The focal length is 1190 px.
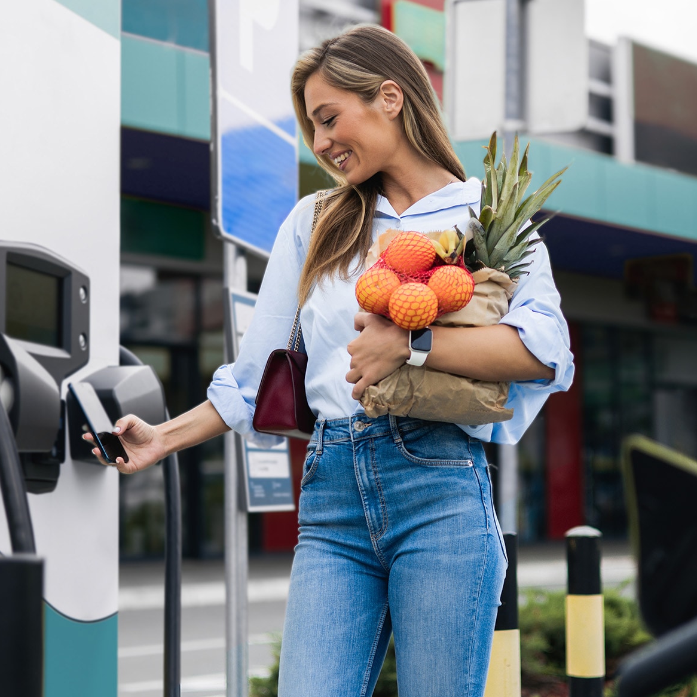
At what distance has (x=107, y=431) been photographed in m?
2.01

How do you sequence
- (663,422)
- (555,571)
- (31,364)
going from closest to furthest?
(31,364)
(555,571)
(663,422)

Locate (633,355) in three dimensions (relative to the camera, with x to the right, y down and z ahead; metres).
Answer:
(4.88, 0.12, 20.22)

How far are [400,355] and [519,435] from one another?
0.32 metres

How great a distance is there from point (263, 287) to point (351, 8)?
566 inches

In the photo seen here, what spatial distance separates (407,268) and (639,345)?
62.5 ft

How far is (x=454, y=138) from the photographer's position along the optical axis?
15.2 ft

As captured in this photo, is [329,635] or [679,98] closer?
[329,635]

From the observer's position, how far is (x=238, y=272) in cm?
316

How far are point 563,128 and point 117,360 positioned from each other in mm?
2858

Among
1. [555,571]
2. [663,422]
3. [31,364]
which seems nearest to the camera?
[31,364]

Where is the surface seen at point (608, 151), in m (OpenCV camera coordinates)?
(4.66, -3.53, 21.17)

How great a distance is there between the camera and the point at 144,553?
1386 centimetres

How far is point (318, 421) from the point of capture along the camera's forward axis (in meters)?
2.07

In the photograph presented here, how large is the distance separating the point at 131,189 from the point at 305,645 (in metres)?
11.7

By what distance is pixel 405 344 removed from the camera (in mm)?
1893

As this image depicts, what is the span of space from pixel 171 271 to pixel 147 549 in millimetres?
3280

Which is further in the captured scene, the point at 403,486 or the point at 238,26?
the point at 238,26

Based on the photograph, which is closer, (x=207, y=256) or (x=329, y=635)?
(x=329, y=635)

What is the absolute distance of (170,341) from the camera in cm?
1425

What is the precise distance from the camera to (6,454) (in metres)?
1.31

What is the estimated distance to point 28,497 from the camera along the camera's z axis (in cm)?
204

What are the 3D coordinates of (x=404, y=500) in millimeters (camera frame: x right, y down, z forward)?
(92, 249, 1945)
